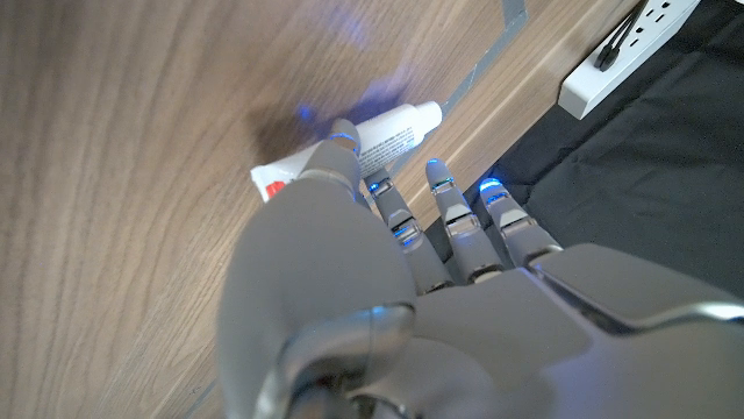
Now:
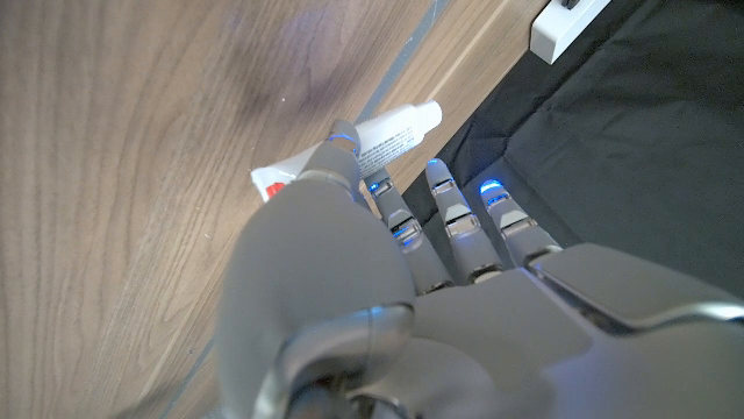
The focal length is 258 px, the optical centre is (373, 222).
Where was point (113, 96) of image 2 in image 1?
[153, 173]
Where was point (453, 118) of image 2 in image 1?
[478, 165]
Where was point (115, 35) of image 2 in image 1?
[164, 121]
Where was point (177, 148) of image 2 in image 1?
[208, 213]
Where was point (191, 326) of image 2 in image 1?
[197, 368]
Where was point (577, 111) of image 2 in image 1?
[605, 165]
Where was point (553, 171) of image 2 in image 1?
[580, 224]
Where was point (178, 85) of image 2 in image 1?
[218, 159]
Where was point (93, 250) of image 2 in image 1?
[111, 309]
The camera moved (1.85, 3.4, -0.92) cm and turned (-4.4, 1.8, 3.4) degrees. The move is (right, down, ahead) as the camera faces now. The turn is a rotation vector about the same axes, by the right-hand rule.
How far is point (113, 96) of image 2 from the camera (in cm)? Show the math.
In image 1: (153, 173)
Lens distortion: small, but non-square pixels can throw off triangulation
Estimated depth ≈ 13.3 cm
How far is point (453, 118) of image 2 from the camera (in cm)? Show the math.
In image 1: (478, 165)
Lens distortion: small, but non-square pixels can throw off triangulation
Estimated depth ≈ 43.8 cm
